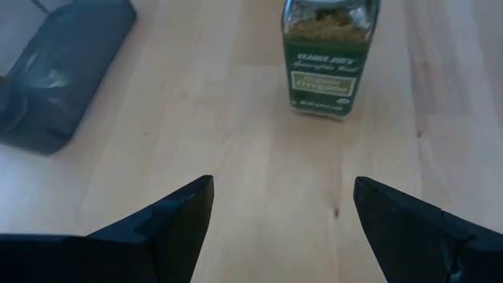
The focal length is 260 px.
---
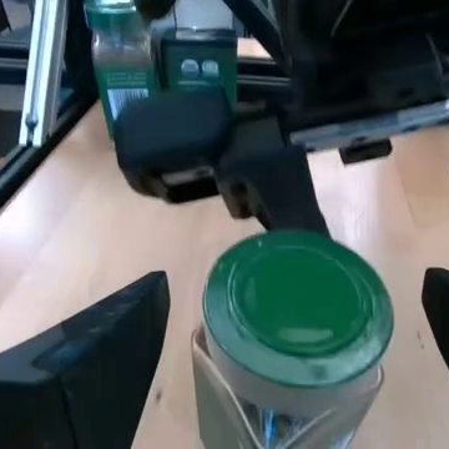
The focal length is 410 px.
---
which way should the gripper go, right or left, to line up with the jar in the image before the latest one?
right
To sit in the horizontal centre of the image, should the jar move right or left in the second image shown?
right
